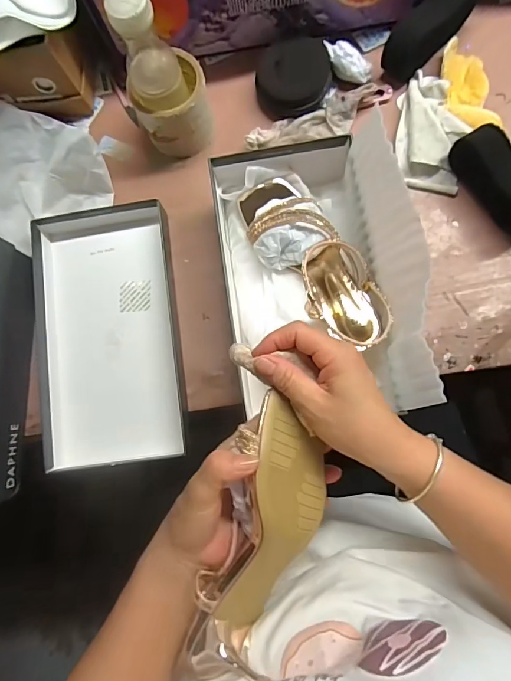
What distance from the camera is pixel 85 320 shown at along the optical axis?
53.0 centimetres

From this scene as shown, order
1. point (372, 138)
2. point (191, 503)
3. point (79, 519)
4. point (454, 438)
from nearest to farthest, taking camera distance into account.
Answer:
point (191, 503), point (372, 138), point (454, 438), point (79, 519)

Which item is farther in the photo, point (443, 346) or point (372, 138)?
point (443, 346)

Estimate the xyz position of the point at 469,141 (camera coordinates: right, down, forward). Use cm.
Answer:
(23.7, -22.0, 46.4)

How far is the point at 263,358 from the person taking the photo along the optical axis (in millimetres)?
319

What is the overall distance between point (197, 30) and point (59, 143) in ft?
0.724

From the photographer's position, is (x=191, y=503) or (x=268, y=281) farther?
(x=268, y=281)

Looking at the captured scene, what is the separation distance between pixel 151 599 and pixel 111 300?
0.342 m

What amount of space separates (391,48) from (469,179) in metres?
0.181

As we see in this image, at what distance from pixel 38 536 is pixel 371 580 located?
1.402 metres

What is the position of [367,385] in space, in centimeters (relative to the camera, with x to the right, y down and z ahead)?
(8.1, 3.2, 30.3)

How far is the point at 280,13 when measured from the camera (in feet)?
1.667

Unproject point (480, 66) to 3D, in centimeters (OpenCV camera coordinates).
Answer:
(27.7, -33.7, 51.7)

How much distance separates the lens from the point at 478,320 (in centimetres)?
48.6

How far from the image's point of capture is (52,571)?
4.479 feet

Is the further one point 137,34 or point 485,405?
point 485,405

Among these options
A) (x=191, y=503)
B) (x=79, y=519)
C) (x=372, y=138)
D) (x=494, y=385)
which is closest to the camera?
(x=191, y=503)

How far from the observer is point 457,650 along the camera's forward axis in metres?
0.225

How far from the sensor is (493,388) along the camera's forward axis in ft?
3.492

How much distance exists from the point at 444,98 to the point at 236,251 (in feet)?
1.018

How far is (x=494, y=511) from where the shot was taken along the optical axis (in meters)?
0.281

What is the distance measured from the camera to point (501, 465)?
3.441 feet

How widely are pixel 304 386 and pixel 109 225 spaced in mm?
414
